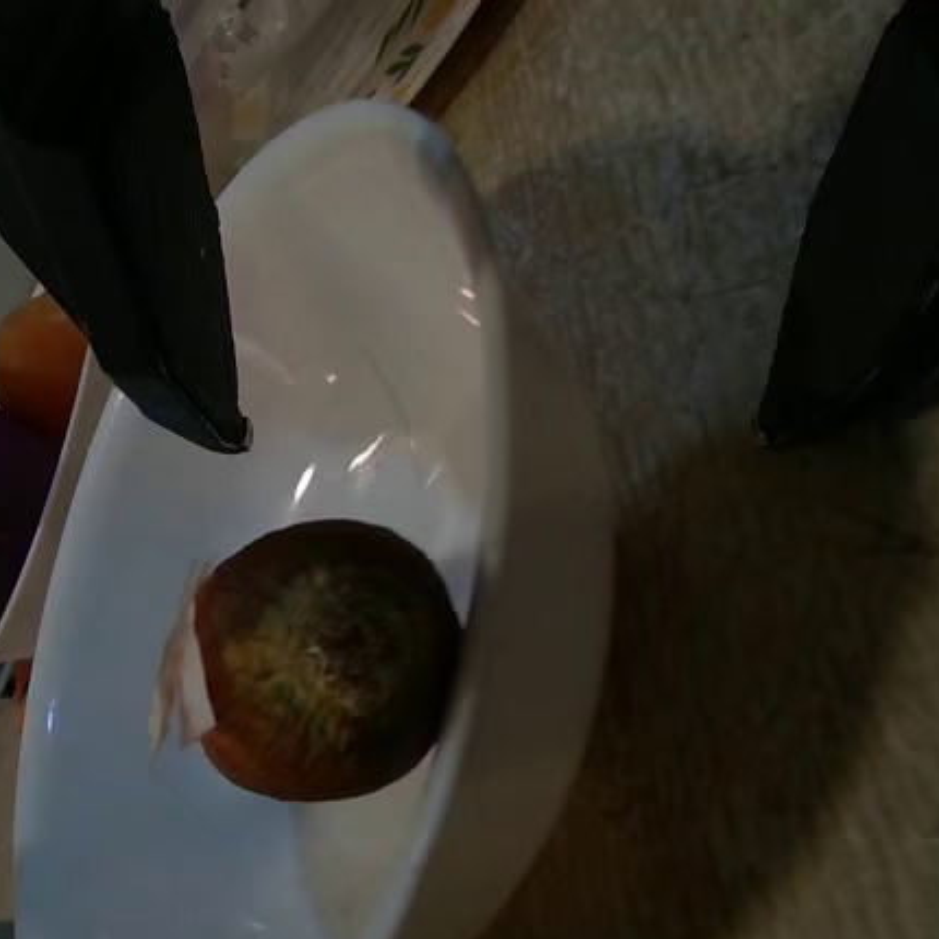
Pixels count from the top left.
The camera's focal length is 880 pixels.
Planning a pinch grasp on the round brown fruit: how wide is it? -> It's about 24 millimeters across.
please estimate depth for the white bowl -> About 160 millimeters.
